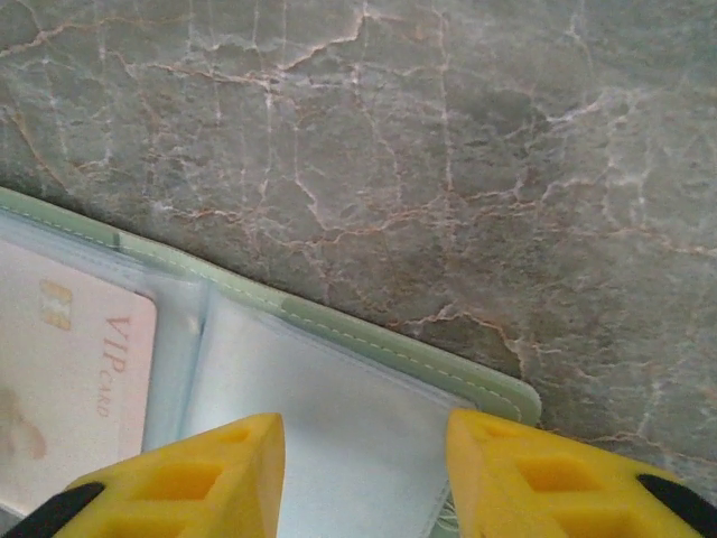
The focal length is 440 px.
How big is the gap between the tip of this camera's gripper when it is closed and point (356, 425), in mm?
8

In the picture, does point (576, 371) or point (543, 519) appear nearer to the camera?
point (543, 519)

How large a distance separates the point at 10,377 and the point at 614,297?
0.485 ft

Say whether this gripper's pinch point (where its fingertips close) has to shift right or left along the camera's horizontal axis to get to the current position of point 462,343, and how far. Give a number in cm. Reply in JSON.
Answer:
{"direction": "right", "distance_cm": 2.0}

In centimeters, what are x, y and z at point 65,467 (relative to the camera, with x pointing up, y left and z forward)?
(-5.7, 8.3, 12.1)

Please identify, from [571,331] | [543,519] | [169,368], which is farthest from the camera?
[169,368]

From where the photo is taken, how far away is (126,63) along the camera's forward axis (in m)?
0.097

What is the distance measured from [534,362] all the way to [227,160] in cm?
7.8

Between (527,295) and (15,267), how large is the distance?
11.9cm

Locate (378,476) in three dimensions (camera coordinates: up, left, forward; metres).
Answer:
(-0.050, -0.004, 0.102)

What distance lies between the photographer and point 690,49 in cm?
7.0

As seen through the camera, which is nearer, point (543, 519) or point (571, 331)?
point (543, 519)

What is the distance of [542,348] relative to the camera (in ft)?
0.286

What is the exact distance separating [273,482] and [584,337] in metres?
0.067

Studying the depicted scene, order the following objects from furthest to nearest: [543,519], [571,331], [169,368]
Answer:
1. [169,368]
2. [571,331]
3. [543,519]

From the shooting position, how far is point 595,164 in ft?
0.253

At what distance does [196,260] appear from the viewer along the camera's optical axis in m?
0.102

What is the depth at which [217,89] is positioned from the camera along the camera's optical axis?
92 mm

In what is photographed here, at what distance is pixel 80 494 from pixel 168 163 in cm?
6.8

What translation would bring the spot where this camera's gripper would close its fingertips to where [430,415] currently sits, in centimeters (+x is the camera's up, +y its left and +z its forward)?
(0.2, -1.4, 0.2)

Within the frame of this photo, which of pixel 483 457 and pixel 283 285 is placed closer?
pixel 483 457

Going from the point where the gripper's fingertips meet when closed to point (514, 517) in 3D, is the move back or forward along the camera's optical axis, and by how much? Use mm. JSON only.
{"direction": "back", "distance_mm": 37}

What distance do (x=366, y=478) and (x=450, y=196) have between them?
6.8 cm

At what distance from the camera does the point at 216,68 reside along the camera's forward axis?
0.091 m

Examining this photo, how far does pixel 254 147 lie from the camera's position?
9.3 centimetres

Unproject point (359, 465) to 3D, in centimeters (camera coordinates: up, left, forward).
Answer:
(-4.7, 0.1, 10.3)

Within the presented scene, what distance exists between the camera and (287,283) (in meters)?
0.099
